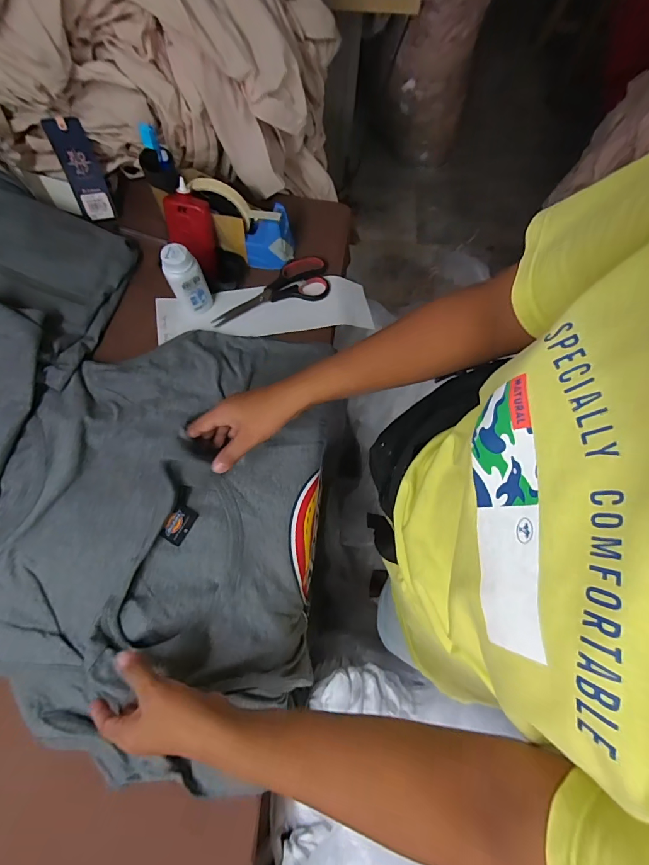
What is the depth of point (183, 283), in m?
0.490
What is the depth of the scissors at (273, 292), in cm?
56.2
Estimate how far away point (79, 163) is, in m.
0.531
